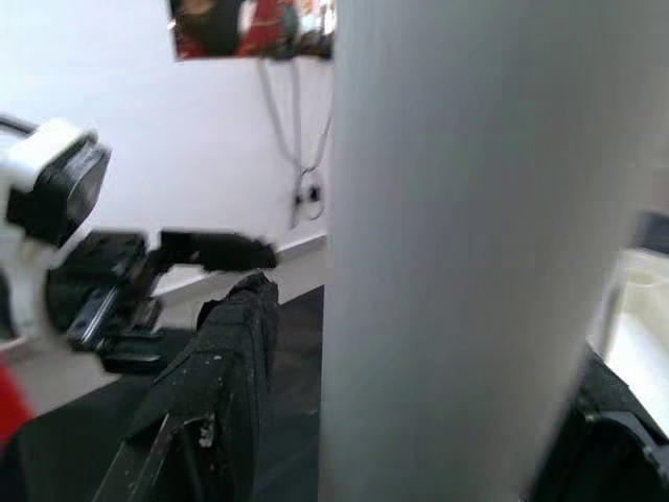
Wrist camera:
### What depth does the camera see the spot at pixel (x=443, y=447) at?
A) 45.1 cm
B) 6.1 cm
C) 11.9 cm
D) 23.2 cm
B) 6.1 cm

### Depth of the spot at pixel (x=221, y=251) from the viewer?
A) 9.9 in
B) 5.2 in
A) 9.9 in

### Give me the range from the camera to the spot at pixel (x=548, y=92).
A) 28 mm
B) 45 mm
B) 45 mm

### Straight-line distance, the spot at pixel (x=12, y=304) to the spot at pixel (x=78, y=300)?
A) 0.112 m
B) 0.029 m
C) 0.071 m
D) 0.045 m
B) 0.029 m

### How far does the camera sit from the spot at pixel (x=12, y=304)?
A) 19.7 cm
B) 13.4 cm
A) 19.7 cm

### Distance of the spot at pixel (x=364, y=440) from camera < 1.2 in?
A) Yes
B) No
B) No

